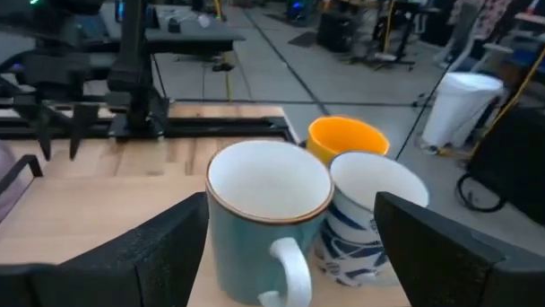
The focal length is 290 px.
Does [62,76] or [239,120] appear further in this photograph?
[239,120]

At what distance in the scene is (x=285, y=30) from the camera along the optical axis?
5512mm

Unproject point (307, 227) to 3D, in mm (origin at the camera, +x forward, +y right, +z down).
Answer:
(189, 23, 48)

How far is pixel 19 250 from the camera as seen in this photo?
0.27m

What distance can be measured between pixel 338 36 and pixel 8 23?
4.83 metres

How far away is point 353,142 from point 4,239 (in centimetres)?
37.9

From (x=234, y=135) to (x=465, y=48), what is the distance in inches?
120.22

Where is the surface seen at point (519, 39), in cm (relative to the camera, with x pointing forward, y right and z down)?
(304.1, 257.2, -118.1)

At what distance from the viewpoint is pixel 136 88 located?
0.64 metres

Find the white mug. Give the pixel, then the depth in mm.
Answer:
(269,217), 182 mm

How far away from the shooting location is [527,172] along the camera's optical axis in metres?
1.95

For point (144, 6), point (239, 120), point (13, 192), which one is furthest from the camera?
point (239, 120)

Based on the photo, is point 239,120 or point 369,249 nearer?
point 369,249

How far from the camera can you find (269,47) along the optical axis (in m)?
4.72

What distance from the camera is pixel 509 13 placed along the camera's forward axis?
3.14 meters

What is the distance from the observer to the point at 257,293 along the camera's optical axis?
231mm

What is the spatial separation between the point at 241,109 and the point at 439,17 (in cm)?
453.3

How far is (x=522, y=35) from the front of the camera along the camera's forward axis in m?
2.98
